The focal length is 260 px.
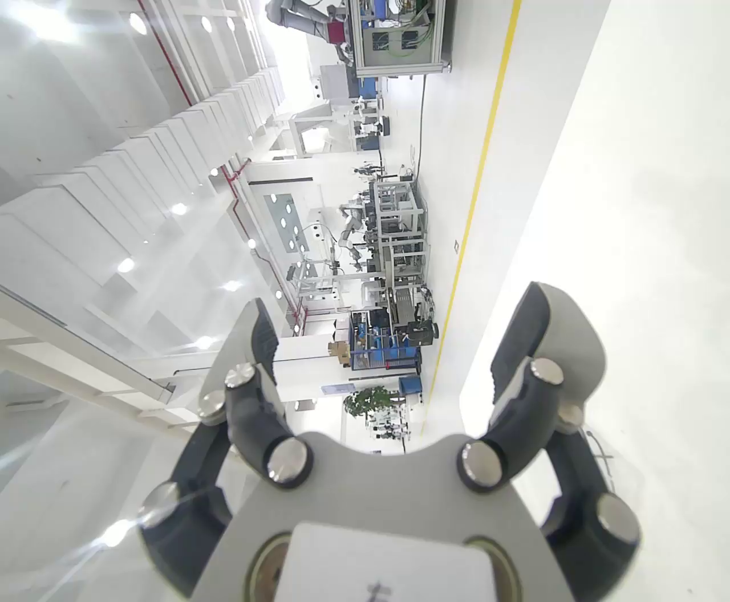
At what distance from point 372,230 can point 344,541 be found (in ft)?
14.843

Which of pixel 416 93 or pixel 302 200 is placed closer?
pixel 416 93

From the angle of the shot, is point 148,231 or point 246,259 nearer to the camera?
point 148,231

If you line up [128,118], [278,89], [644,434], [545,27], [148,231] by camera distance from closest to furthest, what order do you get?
[644,434] → [545,27] → [148,231] → [128,118] → [278,89]

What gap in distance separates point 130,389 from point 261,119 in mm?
5233

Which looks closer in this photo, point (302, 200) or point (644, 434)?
point (644, 434)

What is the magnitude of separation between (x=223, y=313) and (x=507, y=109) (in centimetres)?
568.9

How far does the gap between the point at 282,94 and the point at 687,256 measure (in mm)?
7701

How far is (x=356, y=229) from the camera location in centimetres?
439.6

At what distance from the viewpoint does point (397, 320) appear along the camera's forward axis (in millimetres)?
4728

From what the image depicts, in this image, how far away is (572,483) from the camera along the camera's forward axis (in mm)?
68

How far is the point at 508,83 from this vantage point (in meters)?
1.554

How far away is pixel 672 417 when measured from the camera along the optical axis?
204 millimetres

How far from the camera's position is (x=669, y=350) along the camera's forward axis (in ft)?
0.666

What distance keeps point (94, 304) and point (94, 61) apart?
3196 millimetres

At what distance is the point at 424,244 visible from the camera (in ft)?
14.396

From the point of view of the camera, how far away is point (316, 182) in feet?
20.878

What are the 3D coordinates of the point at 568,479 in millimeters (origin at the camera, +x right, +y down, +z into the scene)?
(50, 54, 69)

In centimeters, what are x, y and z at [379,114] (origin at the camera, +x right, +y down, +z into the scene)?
(-19.7, -438.5, 663.6)

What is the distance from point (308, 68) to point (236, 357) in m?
7.833

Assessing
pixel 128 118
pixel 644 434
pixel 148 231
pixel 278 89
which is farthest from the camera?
pixel 278 89

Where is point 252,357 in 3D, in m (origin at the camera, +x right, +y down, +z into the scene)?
(-0.047, 0.026, 0.088)

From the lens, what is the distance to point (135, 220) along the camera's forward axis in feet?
10.559
